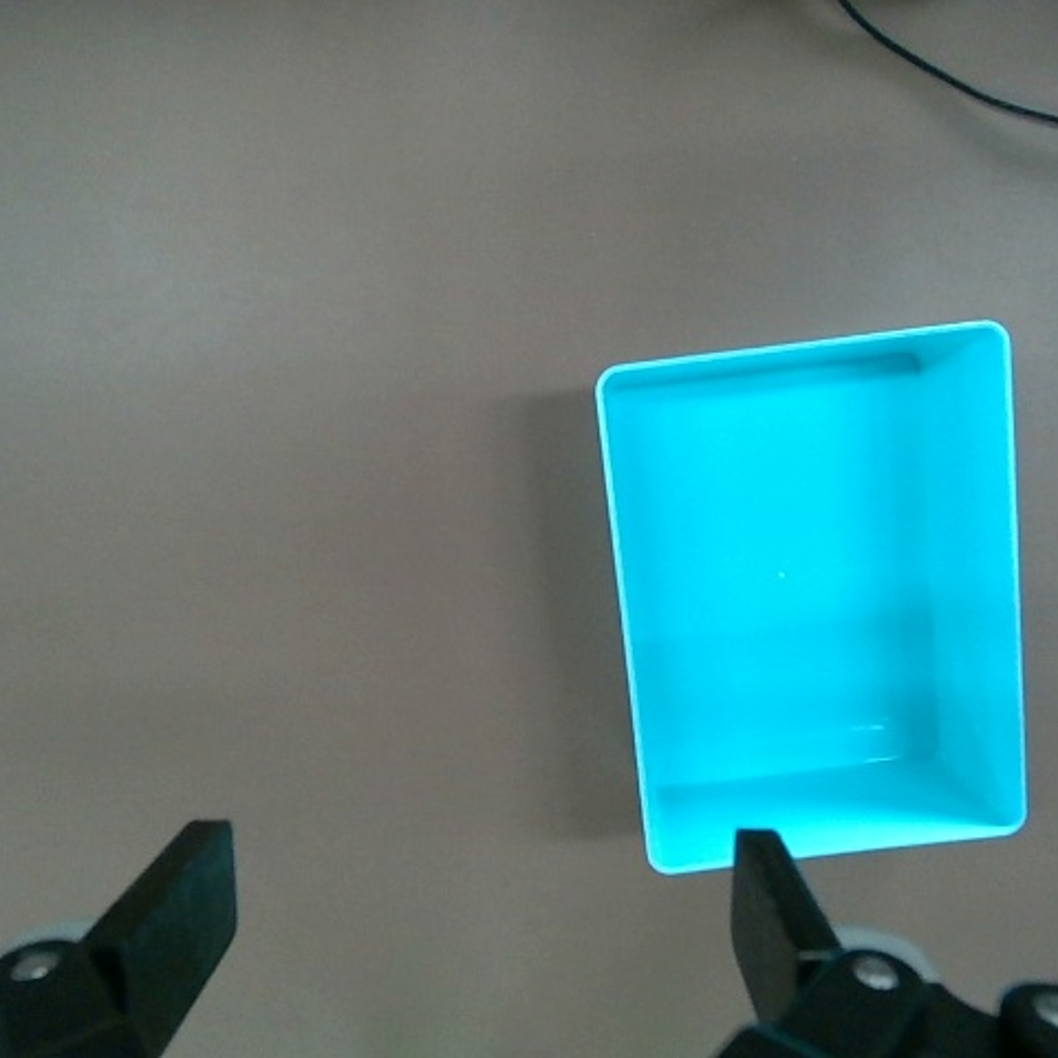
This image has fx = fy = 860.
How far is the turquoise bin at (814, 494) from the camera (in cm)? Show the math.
True span ≈ 25.6 cm
Opposite edges: (623, 619), (1017, 576)
Span in the image = √((1017 − 623)² + (619 − 576)²) = 396 px
Distance from the camera = focal length × true span ÷ span in the image = 860 × 25.6 ÷ 396 = 55.6 cm
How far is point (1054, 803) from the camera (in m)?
0.64
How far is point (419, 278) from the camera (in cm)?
58.3
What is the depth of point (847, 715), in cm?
62.9
